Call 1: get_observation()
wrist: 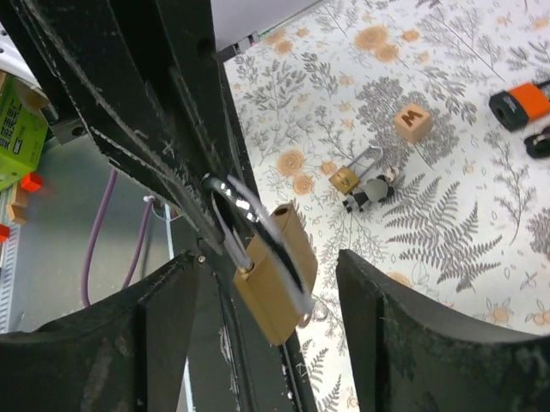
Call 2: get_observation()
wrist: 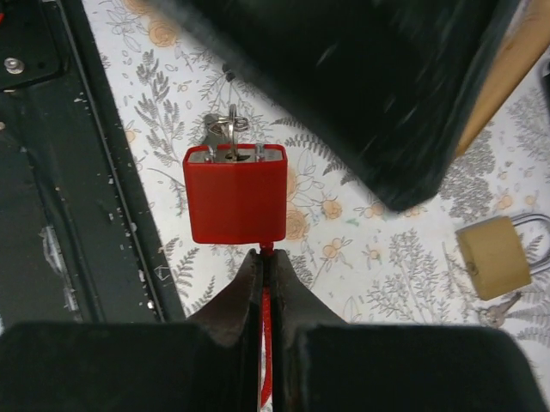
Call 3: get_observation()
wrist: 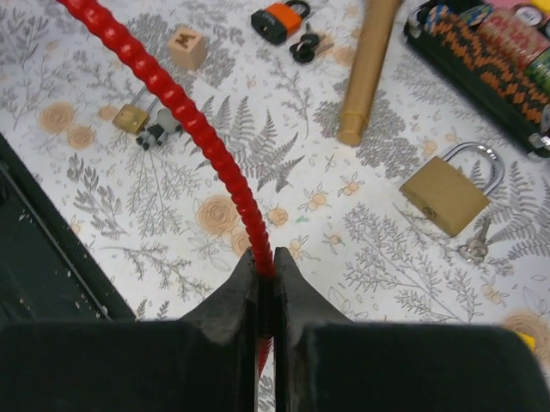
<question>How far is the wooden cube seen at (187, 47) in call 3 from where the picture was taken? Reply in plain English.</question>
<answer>Roughly 39.8 cm from the viewpoint.</answer>
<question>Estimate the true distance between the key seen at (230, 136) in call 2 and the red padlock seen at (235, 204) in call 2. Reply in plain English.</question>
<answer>Close to 2.3 cm.</answer>
